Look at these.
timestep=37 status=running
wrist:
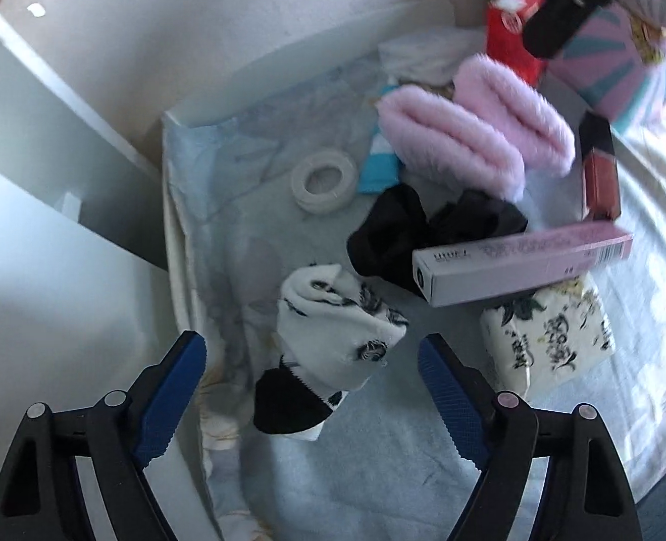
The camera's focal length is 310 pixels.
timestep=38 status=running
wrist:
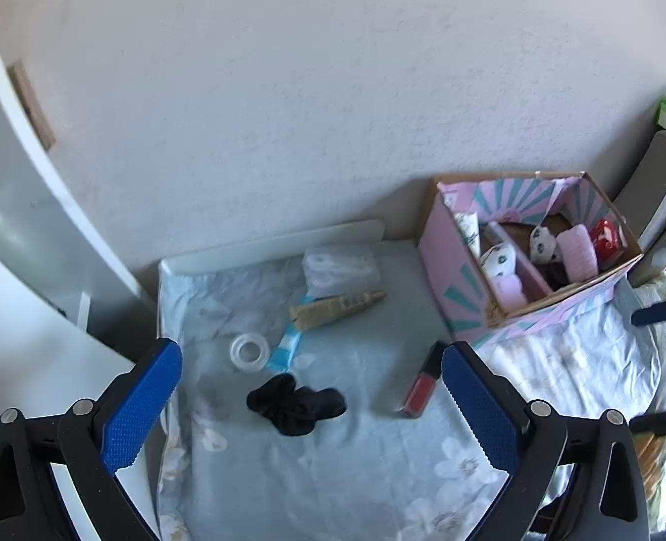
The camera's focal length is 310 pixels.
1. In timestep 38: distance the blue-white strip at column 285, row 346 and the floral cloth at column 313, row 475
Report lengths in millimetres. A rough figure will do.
144 millimeters
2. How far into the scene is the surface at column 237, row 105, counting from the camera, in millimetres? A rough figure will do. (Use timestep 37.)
257 millimeters
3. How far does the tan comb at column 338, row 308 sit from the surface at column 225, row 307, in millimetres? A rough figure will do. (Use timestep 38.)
138 millimeters
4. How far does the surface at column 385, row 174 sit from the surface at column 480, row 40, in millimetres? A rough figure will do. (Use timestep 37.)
184 millimeters
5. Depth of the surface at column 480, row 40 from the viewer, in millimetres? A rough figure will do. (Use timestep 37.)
209 millimeters
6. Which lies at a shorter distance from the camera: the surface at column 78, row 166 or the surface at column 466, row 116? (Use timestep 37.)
The surface at column 466, row 116
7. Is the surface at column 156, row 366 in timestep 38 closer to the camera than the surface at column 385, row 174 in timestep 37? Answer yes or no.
Yes
